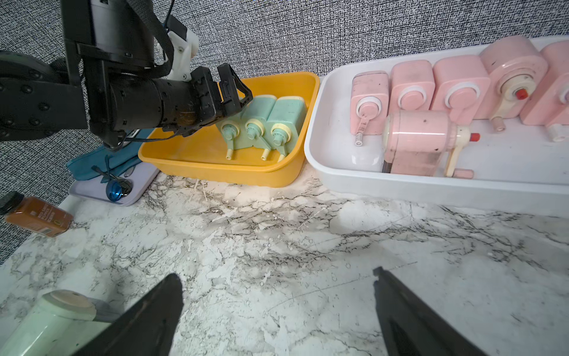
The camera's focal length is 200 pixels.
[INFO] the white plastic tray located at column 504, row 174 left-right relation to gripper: right
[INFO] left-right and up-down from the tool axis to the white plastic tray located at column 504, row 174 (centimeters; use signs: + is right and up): (29, -3)
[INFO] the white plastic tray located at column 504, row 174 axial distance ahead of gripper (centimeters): 17
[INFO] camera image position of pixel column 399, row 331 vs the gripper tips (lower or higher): lower
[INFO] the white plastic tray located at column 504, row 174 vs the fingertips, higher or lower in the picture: higher
